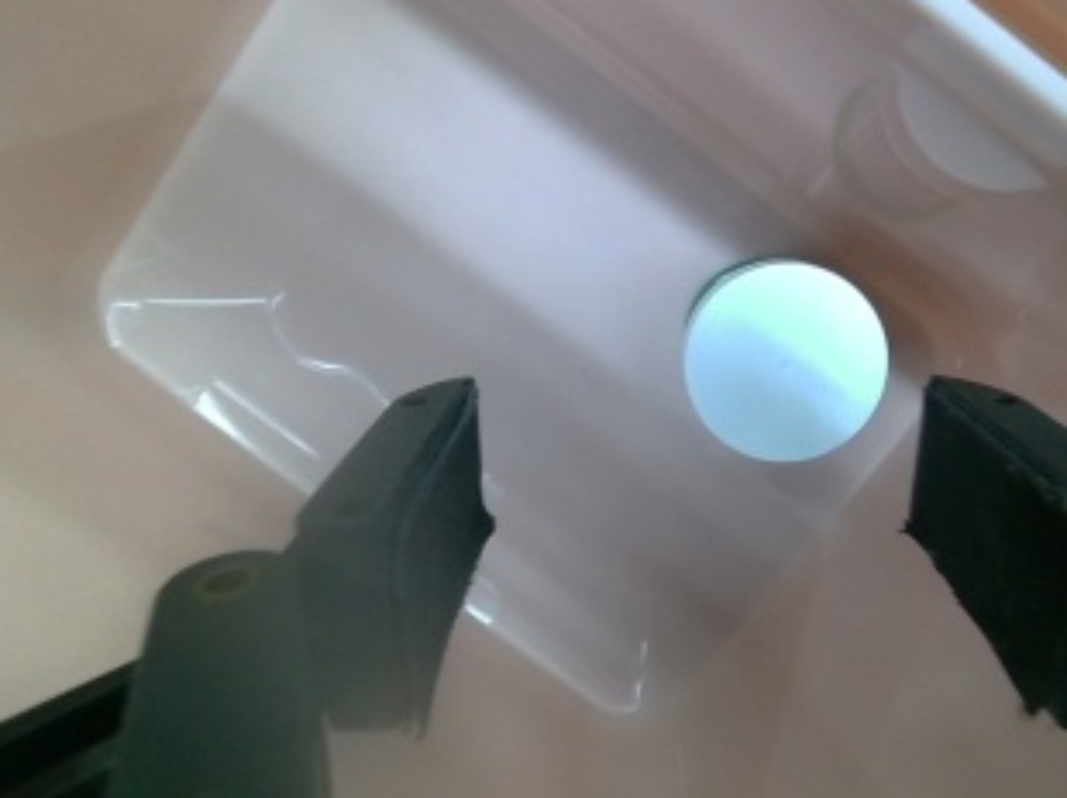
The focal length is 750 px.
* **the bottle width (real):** 41 mm
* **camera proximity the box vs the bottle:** the bottle
